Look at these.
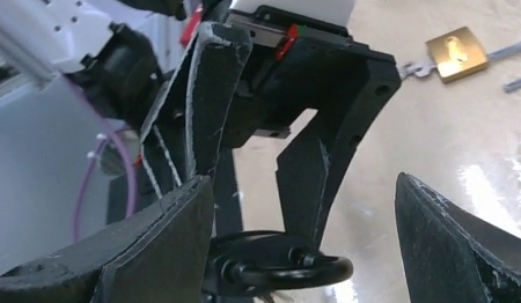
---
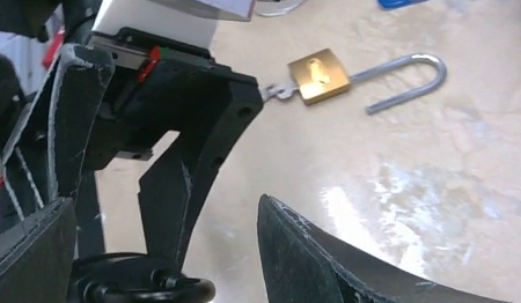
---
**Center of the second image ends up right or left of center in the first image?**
right

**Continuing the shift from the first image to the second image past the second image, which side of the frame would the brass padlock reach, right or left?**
left

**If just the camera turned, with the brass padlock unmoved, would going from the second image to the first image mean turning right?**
no

